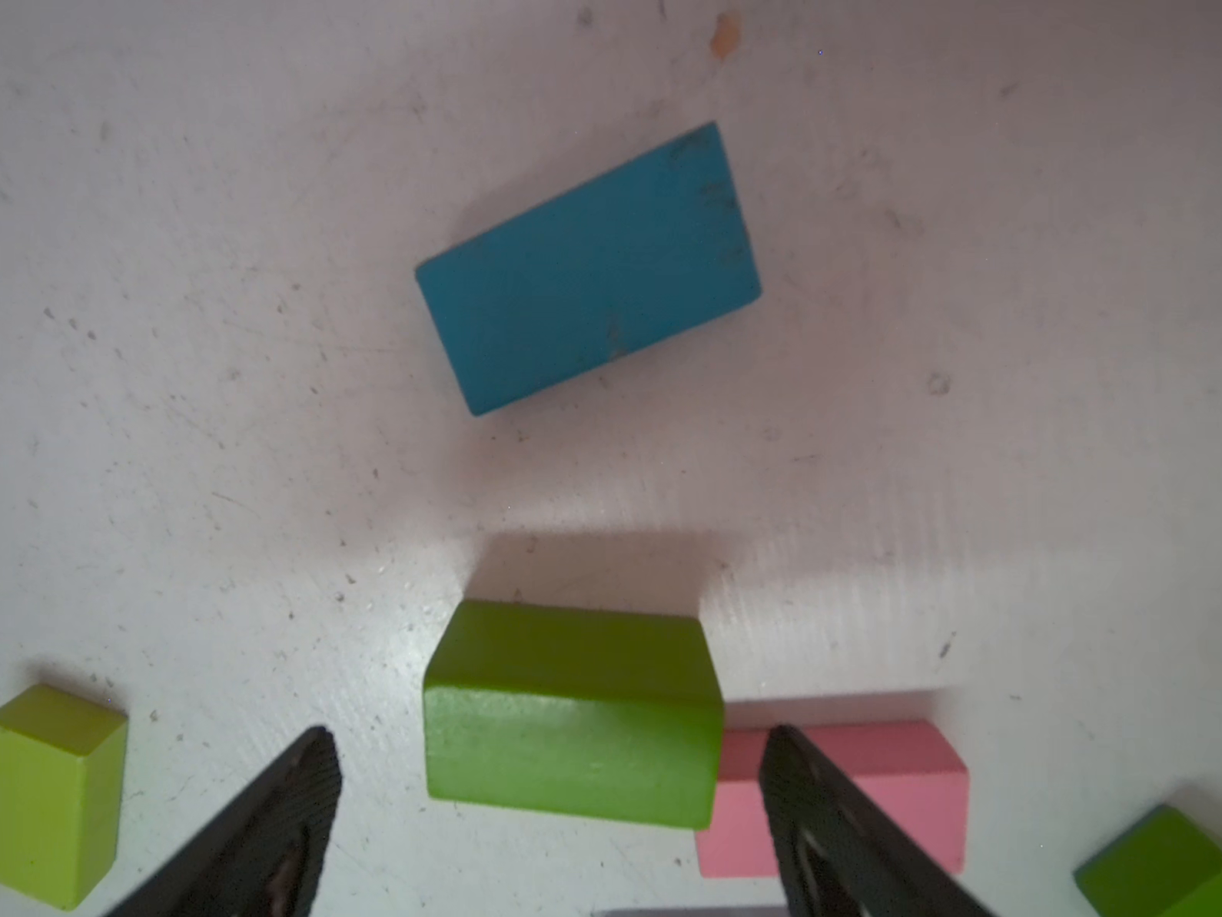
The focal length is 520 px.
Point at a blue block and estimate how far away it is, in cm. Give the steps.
Position in the image: (589, 268)
Opposite edges: (438, 334), (741, 209)
Span in the image = √((741 - 438)² + (334 - 209)²) = 328 px
Actual span ≈ 6.0 cm
Distance from the camera = focal length × actual span / span in the image = 520 × 6.0 / 328 = 9.5 cm
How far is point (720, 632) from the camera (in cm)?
12.9
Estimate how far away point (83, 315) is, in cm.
12.1
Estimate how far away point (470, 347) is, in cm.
10.3
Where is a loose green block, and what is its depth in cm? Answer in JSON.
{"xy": [570, 719], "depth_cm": 10.7}
